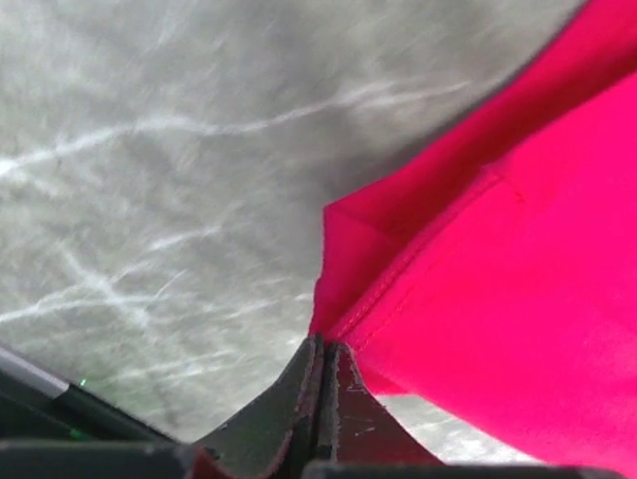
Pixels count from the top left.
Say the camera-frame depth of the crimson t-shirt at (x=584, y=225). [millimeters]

204

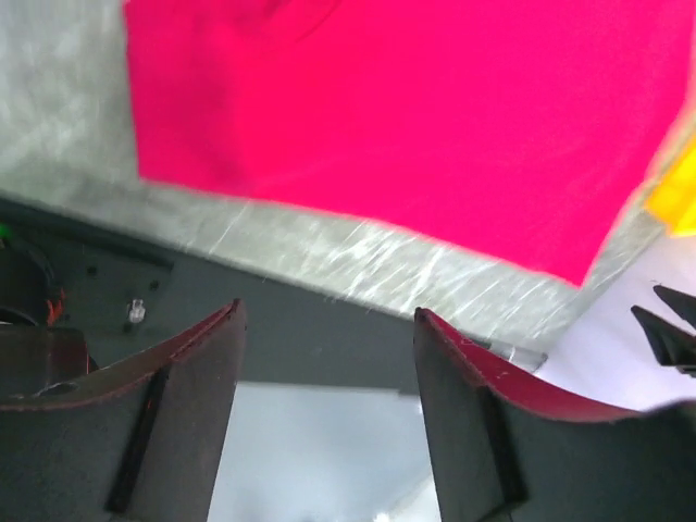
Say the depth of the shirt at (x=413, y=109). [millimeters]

303

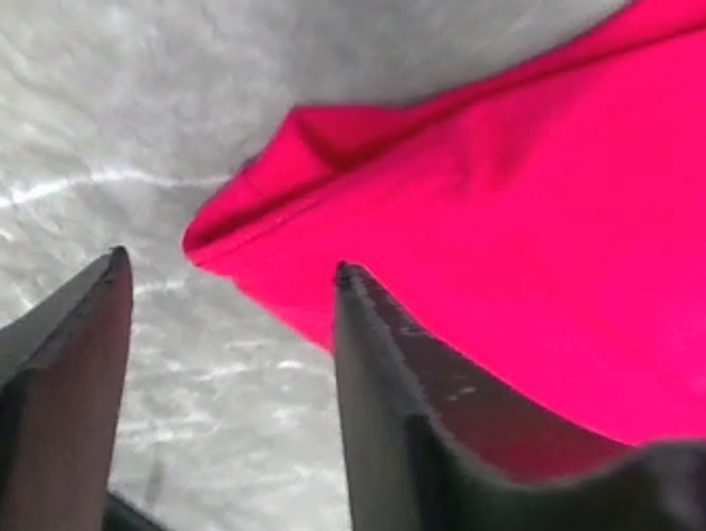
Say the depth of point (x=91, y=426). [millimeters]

118

